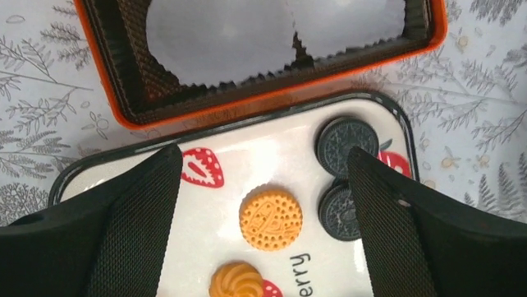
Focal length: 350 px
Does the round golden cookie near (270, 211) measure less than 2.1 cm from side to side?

no

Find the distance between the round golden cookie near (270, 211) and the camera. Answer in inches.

10.3 in

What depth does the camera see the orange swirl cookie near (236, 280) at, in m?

0.271 m

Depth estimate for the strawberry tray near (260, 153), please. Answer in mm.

265 mm

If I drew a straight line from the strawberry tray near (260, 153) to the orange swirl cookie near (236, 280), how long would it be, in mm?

101 mm

